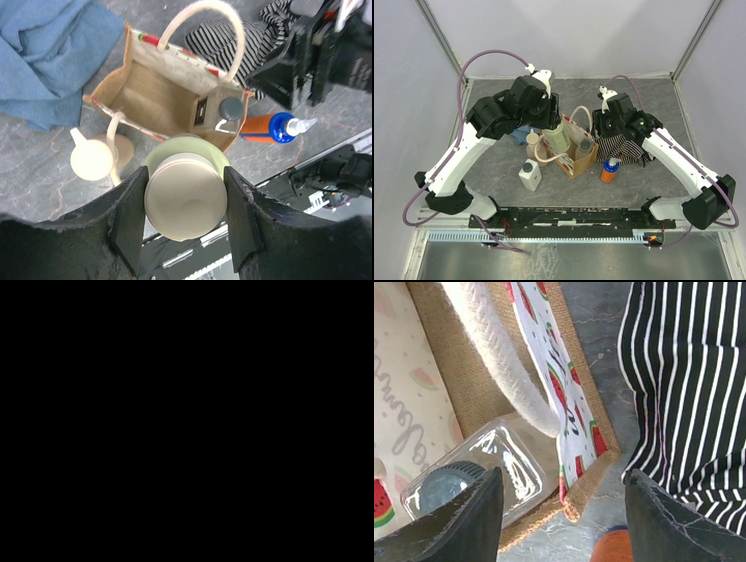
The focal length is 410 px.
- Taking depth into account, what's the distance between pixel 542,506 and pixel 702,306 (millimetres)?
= 170
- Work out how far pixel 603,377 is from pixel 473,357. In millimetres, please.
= 115
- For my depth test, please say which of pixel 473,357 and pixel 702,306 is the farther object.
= pixel 473,357
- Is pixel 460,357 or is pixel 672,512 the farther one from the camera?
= pixel 460,357
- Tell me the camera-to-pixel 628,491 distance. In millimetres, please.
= 138
